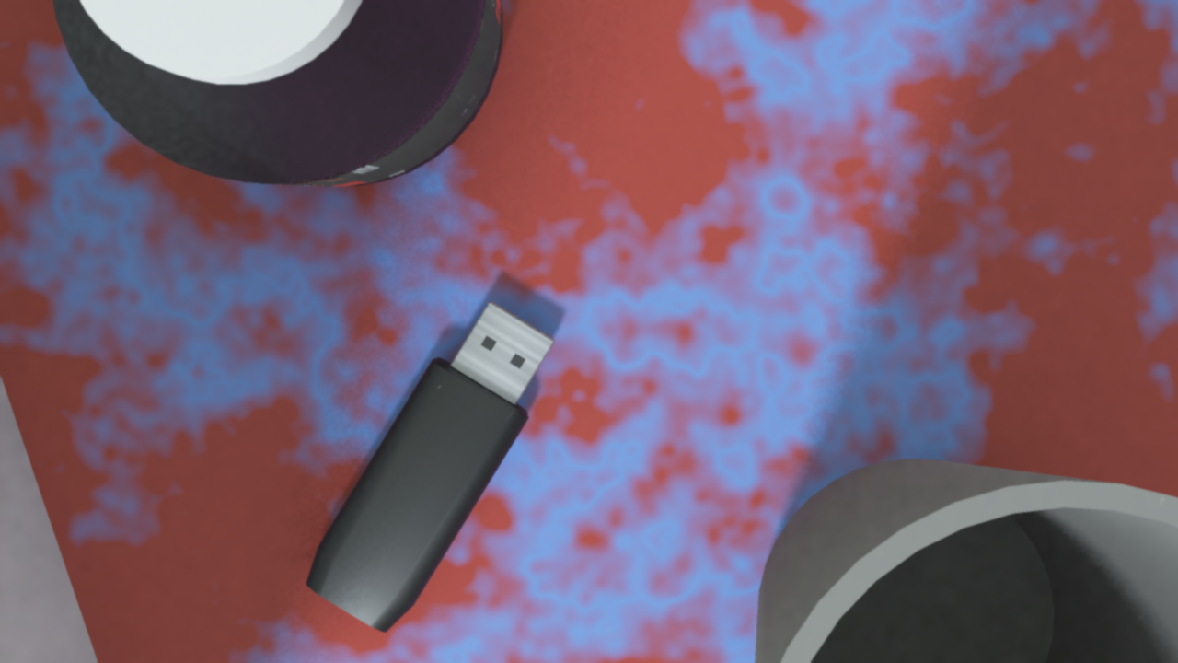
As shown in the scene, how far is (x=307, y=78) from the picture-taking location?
0.797ft

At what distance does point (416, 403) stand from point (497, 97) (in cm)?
5.0

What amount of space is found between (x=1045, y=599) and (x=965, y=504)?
116 millimetres

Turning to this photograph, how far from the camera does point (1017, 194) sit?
0.358 metres

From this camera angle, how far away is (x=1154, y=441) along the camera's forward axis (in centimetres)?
36.1

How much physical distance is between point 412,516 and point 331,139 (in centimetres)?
10.7

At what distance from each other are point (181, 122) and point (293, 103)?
0.048 ft

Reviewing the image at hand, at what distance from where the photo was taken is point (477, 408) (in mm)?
350

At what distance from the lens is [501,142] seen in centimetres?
35.7

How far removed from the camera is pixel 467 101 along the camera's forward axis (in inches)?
12.41

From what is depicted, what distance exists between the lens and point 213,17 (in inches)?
8.75

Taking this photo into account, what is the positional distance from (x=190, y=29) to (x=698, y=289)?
0.149m

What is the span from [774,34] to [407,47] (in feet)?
0.382

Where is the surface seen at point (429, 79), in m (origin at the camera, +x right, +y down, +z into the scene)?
(-0.018, -0.029, 0.260)

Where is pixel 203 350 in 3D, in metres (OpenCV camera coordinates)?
(-0.061, 0.003, 0.358)

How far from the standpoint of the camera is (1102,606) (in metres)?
0.332

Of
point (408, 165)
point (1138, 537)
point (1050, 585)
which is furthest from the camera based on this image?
point (1050, 585)

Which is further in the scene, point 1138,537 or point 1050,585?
point 1050,585

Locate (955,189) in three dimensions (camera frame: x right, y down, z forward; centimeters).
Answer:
(5.8, -2.3, 35.8)

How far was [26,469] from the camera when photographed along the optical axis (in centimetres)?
35.5

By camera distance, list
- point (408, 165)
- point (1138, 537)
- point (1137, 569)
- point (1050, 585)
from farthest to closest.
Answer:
point (1050, 585)
point (408, 165)
point (1137, 569)
point (1138, 537)

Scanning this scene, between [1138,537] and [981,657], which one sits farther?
[981,657]
